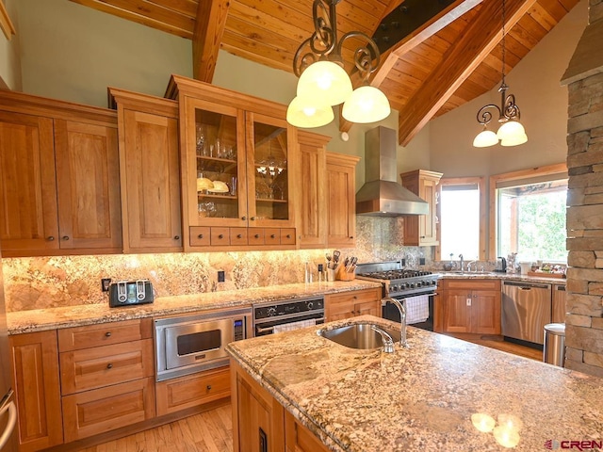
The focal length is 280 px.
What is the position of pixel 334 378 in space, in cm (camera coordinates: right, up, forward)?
(12, -57, 105)

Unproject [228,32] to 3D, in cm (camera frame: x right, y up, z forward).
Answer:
(-75, 200, 288)

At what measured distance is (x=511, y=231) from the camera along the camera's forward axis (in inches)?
172

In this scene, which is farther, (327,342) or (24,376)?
(24,376)

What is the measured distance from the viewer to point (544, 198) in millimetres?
4086

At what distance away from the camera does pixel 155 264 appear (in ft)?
8.62

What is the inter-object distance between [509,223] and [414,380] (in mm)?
4438

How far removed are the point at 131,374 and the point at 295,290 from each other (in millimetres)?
1522

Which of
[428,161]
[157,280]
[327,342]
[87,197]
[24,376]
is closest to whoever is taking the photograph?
[327,342]

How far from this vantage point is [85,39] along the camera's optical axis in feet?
7.92

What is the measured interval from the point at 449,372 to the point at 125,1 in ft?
11.7

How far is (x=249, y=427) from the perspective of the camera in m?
1.33

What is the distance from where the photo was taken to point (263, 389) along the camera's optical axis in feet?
3.83

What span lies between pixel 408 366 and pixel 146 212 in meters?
2.17

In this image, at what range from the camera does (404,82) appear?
4.10 m

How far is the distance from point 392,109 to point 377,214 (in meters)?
1.86

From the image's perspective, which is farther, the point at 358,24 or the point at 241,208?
the point at 358,24

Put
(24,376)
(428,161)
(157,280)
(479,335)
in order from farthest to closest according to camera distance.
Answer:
(428,161) → (479,335) → (157,280) → (24,376)

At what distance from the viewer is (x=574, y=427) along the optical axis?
2.49 feet

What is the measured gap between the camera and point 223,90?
2.51 meters

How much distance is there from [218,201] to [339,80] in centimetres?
177

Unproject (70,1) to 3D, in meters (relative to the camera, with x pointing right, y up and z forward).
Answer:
(-1.95, 1.90, 2.36)

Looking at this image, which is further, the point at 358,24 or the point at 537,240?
the point at 537,240
